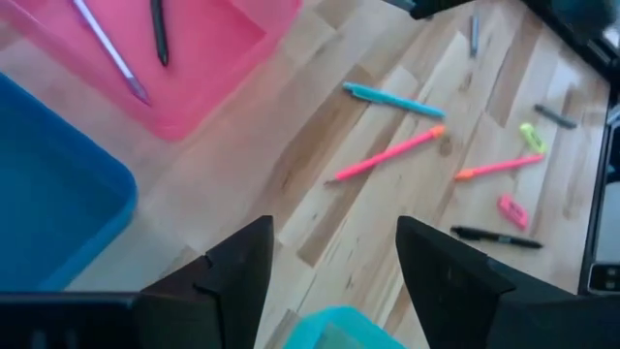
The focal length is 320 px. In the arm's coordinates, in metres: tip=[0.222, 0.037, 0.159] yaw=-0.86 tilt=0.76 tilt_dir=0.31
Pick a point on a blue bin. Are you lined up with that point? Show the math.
Blue bin: at (68, 185)
Spot straight below the gripper: (251, 265)
Offset right in the picture: about -0.145 m
Offset up in the picture: about 0.055 m
Picture right, in the arm's axes = (cos(yaw), sin(yaw)) = (cos(-0.86), sin(-0.86)) = (0.652, -0.758)
Picture up, in the arm's axes = (-sin(yaw), cos(yaw)) = (0.758, 0.652)
Move = offset right * picture right + offset up * picture up = -0.145 * (0.652, -0.758) + 0.055 * (0.758, 0.652) = (-0.053, 0.146) m
Goal = tip + move = (0.222, 0.037) + (-0.053, 0.146) = (0.169, 0.183) m
Length of the move = sqrt((-0.053)^2 + 0.146^2) = 0.155 m
Lined up (within 0.02 m)? 0.155 >= 0.02, so no
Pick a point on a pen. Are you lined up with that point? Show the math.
Pen: at (472, 234)
Spot straight below the gripper: (251, 265)
Offset right in the picture: about 0.252 m
Offset up in the picture: about 0.041 m
Picture right, in the arm's axes = (cos(yaw), sin(yaw)) = (cos(-0.86), sin(-0.86)) = (0.652, -0.758)
Picture up, in the arm's axes = (-sin(yaw), cos(yaw)) = (0.758, 0.652)
Move = offset right * picture right + offset up * picture up = 0.252 * (0.652, -0.758) + 0.041 * (0.758, 0.652) = (0.195, -0.164) m
Goal = tip + move = (0.222, 0.037) + (0.195, -0.164) = (0.417, -0.127) m
Length of the move = sqrt(0.195^2 + (-0.164)^2) = 0.255 m
Lined up (within 0.02 m)? 0.255 >= 0.02, so no
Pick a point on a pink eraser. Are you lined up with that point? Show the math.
Pink eraser: at (515, 213)
Spot straight below the gripper: (251, 265)
Offset right in the picture: about 0.332 m
Offset up in the picture: about 0.072 m
Picture right, in the arm's axes = (cos(yaw), sin(yaw)) = (cos(-0.86), sin(-0.86)) = (0.652, -0.758)
Picture up, in the arm's axes = (-sin(yaw), cos(yaw)) = (0.758, 0.652)
Move = offset right * picture right + offset up * picture up = 0.332 * (0.652, -0.758) + 0.072 * (0.758, 0.652) = (0.271, -0.205) m
Goal = tip + move = (0.222, 0.037) + (0.271, -0.205) = (0.493, -0.168) m
Length of the move = sqrt(0.271^2 + (-0.205)^2) = 0.340 m
Lined up (within 0.02 m)? 0.340 >= 0.02, so no
